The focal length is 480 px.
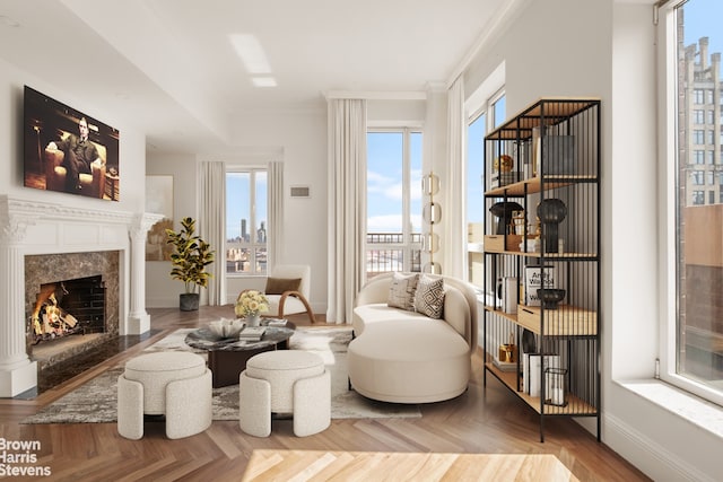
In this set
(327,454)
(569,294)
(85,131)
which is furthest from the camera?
(85,131)

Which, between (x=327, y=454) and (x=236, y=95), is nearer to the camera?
(x=327, y=454)

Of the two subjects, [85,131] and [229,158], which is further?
[229,158]

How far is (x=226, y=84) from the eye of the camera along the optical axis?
19.5ft

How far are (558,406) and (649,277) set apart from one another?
86 cm

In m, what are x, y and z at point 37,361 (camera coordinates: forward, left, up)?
(3.93, 2.65, -0.99)

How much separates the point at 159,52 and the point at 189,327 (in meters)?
3.17

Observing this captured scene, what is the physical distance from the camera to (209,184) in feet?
25.1

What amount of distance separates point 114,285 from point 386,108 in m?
4.10

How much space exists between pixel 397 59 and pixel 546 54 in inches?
86.8

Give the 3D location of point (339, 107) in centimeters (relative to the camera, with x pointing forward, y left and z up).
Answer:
(642, 29, 178)

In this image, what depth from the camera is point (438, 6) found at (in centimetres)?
401

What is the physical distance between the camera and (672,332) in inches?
97.3

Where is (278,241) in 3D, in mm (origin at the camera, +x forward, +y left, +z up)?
(7758, 1339, 0)

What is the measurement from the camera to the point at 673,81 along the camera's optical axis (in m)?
2.46

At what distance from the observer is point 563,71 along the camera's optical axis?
3.12 meters

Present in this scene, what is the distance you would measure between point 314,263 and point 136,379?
14.3ft

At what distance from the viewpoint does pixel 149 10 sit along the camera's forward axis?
13.1 feet

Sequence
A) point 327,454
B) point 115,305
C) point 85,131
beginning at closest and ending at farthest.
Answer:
point 327,454 → point 85,131 → point 115,305

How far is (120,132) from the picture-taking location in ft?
17.6

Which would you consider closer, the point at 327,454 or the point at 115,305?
the point at 327,454

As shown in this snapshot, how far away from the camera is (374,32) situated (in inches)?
178

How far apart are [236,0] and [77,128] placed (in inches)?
73.6
